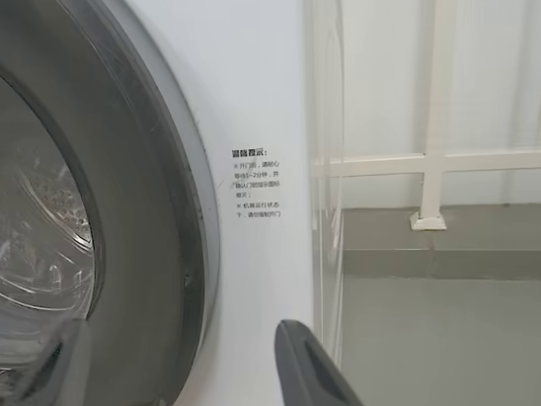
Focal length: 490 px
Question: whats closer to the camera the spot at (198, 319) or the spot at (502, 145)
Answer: the spot at (198, 319)

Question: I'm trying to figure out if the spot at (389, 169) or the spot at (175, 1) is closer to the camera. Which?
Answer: the spot at (175, 1)

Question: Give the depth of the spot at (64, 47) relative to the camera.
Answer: roughly 25.0 centimeters

